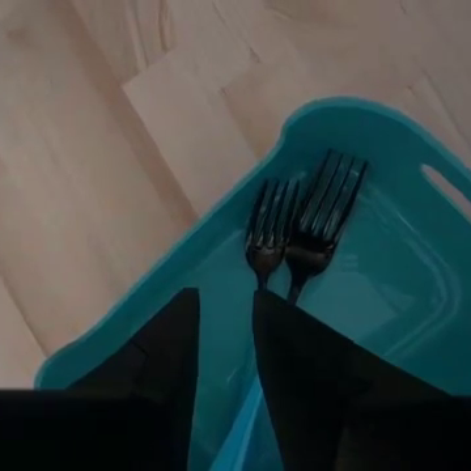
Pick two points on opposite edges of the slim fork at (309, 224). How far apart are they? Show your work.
True size ≈ 2.6 cm
Opposite edges: (293, 218), (339, 236)
Size in the image = √((339 − 293)² + (236 − 218)²) = 49 px
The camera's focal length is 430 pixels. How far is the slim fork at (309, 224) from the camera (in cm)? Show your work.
Depth = focal length × true size ÷ size in the image = 430 × 2.6 ÷ 49 = 22.8 cm
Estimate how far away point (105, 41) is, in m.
0.247
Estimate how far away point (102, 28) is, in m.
0.247
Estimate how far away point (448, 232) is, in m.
0.212
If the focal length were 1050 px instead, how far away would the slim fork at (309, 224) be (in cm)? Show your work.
Depth = focal length × true size ÷ size in the image = 1050 × 2.6 ÷ 49 = 55.7 cm
